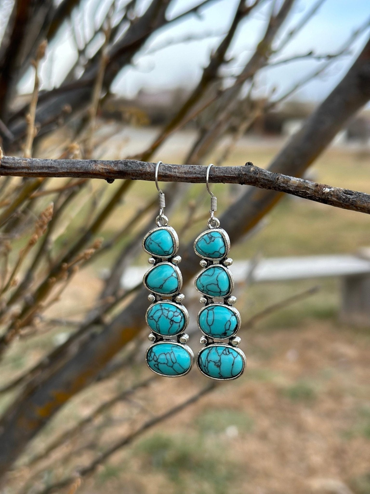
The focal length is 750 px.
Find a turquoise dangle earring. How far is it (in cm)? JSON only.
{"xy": [217, 311], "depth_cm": 22.1}
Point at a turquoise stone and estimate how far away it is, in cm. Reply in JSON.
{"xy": [220, 362], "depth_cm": 22.1}
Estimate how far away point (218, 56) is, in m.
0.275
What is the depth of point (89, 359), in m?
0.273
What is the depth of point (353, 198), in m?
0.174
